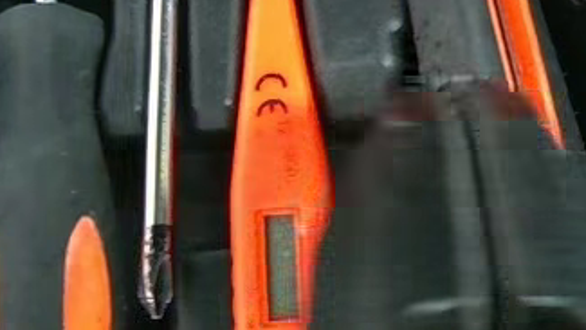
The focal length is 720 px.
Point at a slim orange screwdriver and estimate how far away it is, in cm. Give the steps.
Pixel: (282, 188)
Edge pixels: (233, 165), (327, 165)
Apparent size = 327 - 233 = 94 px
True size: about 1.6 cm
Distance from the camera = focal length * true size / apparent size = 720 * 1.6 / 94 = 12.3 cm
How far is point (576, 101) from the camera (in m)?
0.143
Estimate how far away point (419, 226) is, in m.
0.065
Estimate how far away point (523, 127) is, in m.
0.076
